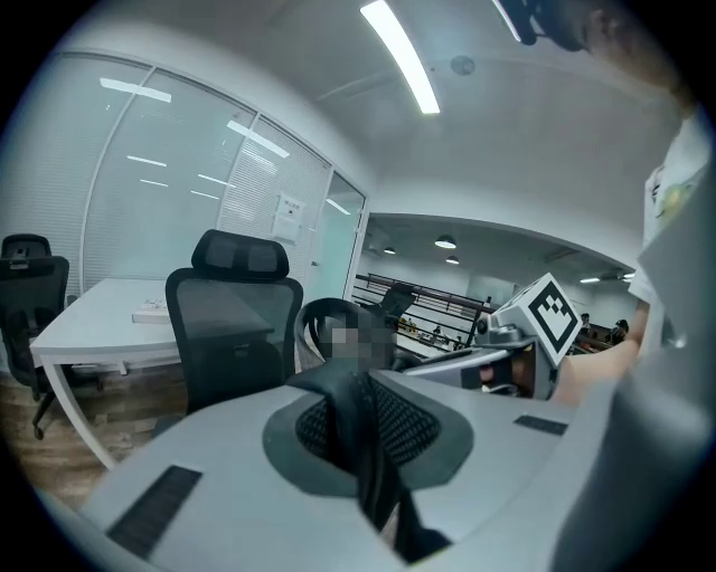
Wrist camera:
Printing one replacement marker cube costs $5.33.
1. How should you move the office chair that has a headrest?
Push it gently by its backrest.
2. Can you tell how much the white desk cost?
No, I can't tell what the desk cost just by looking at it.
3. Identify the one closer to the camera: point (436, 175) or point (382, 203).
Point (436, 175).
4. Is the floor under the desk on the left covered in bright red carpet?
No, it looks like brown wood.
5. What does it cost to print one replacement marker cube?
$5.33
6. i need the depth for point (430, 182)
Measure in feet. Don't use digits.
Seven feet.
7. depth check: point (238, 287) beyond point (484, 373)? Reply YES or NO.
YES.
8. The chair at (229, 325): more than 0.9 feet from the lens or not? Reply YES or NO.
YES.
